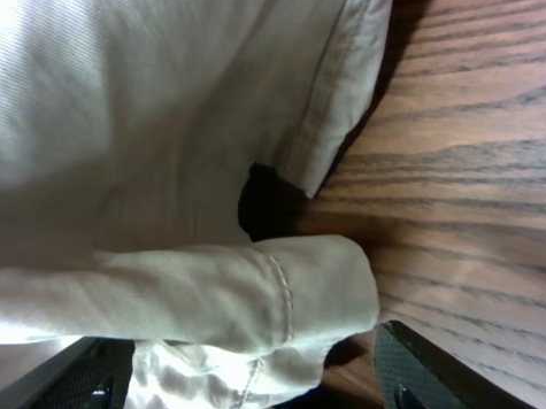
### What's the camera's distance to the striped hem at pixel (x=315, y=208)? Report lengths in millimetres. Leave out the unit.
Not in frame

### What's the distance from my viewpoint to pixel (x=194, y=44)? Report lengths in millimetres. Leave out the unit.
100

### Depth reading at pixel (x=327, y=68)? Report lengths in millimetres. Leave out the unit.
129

